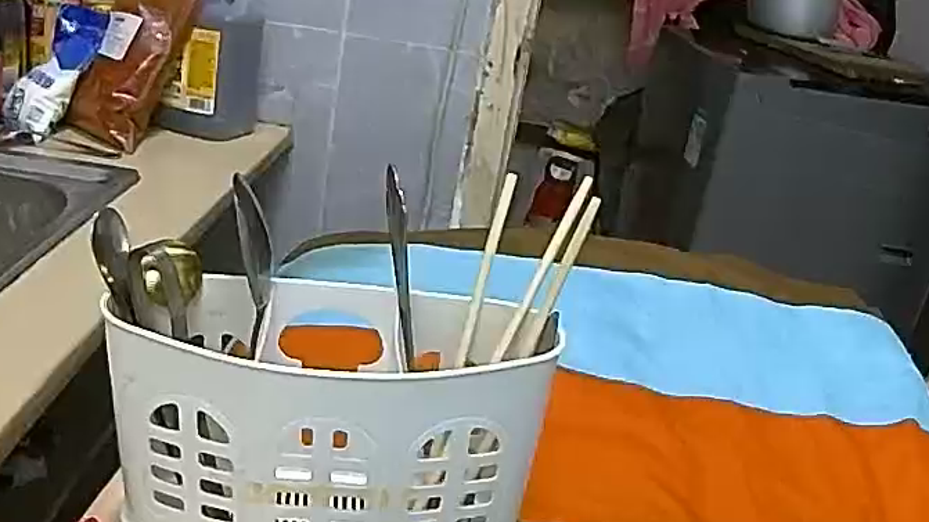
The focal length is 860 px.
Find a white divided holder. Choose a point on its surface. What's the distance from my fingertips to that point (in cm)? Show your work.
Where the fingertips would meet: pixel (476, 520), depth ≈ 13.1 cm
White divided holder: pixel (270, 472), depth ≈ 32.7 cm
Ahead = object depth - fingertip depth = 32.7 - 13.1 = 19.6 cm
Right of the fingertips ≈ -8.2 cm
Down from the fingertips ≈ 3.4 cm
Total distance = sqrt(ahead^2 + right^2 + down^2) = sqrt(19.6^2 + (-8.2)^2 + 3.4^2) = 21.5 cm
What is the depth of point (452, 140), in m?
0.984
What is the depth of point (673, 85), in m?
1.590
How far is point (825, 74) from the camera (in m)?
1.368
